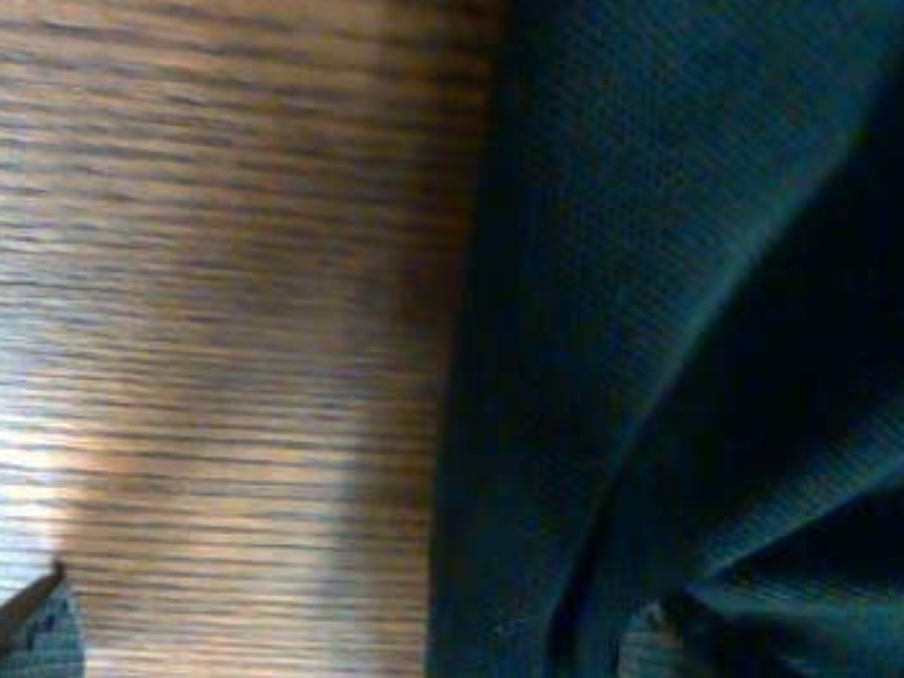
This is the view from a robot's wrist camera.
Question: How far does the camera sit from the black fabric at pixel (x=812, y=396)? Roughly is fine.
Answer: 8 centimetres

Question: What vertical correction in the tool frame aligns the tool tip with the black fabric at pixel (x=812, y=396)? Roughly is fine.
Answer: 3 centimetres up

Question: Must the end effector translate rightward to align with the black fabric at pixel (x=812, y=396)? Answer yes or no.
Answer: yes

